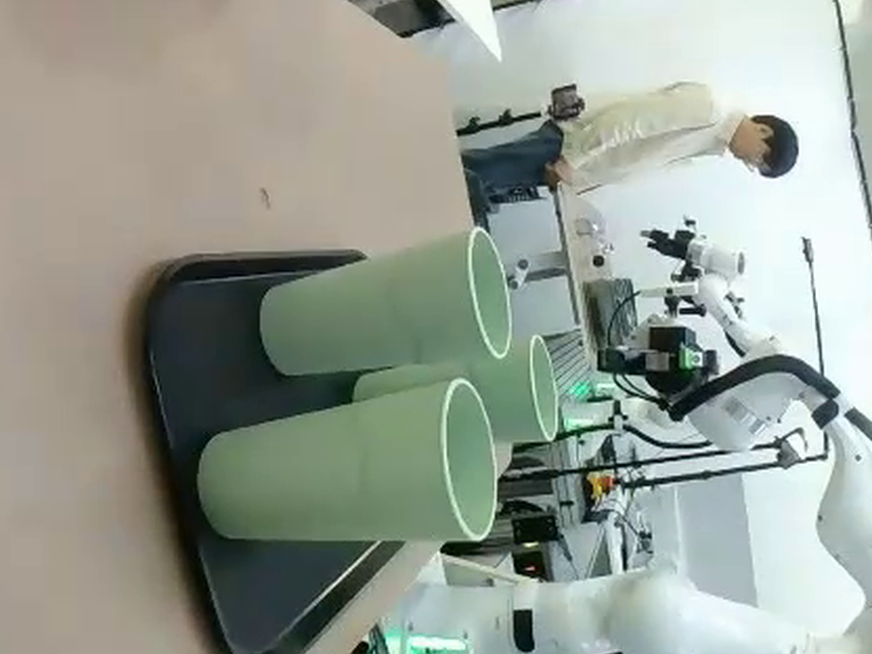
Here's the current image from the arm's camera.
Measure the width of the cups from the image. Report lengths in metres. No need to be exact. 0.07
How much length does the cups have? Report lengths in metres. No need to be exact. 0.17
